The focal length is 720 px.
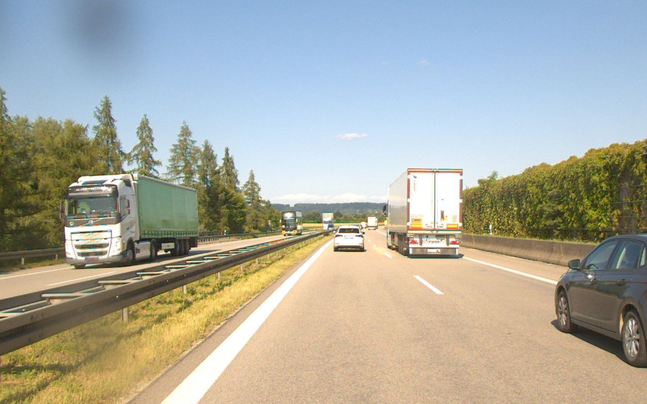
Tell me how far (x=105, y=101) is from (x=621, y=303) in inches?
2211

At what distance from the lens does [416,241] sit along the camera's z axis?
1288 inches

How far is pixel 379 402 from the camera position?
606cm

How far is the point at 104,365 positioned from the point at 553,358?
495 centimetres

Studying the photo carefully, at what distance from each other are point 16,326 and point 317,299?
869cm

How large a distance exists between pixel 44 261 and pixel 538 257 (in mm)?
24229

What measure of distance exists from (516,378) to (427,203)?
25.8 m

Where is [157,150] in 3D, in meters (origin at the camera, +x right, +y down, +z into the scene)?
(-16.16, -4.74, 71.13)

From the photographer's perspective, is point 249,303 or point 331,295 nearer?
point 249,303

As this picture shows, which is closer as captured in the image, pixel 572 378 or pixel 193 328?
pixel 572 378

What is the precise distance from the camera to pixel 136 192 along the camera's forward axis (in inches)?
1321

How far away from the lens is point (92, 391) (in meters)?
6.41

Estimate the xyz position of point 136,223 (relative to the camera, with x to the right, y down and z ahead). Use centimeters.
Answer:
(-849, 94, 3305)

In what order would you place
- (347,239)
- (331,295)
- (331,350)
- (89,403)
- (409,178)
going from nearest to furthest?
1. (89,403)
2. (331,350)
3. (331,295)
4. (409,178)
5. (347,239)

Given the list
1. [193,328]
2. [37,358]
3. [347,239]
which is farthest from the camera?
[347,239]

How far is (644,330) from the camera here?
769 cm

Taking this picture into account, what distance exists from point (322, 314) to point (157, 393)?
19.1 feet

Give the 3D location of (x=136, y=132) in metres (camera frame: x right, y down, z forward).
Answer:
(-18.19, -6.43, 71.33)

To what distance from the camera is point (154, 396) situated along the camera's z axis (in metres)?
6.39

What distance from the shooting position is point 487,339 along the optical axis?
9.48m

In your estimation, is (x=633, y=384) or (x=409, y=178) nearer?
(x=633, y=384)

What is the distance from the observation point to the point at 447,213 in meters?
32.6

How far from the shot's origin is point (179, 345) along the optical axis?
29.2 feet
